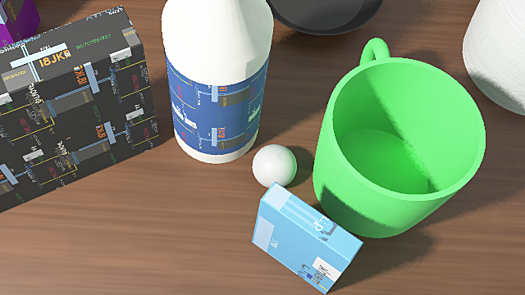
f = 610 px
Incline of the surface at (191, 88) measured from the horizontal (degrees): 90°
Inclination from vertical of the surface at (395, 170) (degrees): 90°
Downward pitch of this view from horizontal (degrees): 64°
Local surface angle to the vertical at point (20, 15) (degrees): 0°
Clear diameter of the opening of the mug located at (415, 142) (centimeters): 9.1 centimeters
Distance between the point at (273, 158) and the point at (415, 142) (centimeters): 11.3 centimeters
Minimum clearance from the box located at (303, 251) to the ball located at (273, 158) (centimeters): 2.5 centimeters
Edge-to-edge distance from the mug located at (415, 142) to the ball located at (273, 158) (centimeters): 1.2 centimeters
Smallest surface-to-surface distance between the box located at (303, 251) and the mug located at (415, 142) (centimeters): 2.8 centimeters
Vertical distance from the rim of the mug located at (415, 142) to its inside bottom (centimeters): 8.4 centimeters
